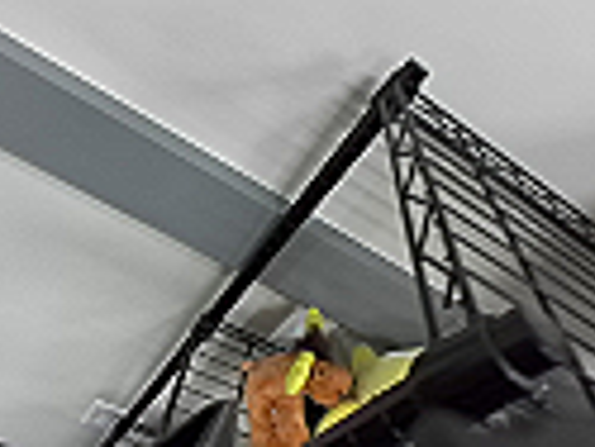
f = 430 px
Of pixel (x=387, y=320) and the shelf post at (x=287, y=225), the camera is farther from pixel (x=387, y=320).
Ranking pixel (x=278, y=92) and pixel (x=140, y=320) by depth, the farther comes out as pixel (x=140, y=320).
The scene depth at pixel (x=116, y=154) is 536 mm.
Pixel (x=316, y=159) sits 554 mm from the camera.
In camera coordinates, pixel (x=154, y=206) has a depth of 575 mm.
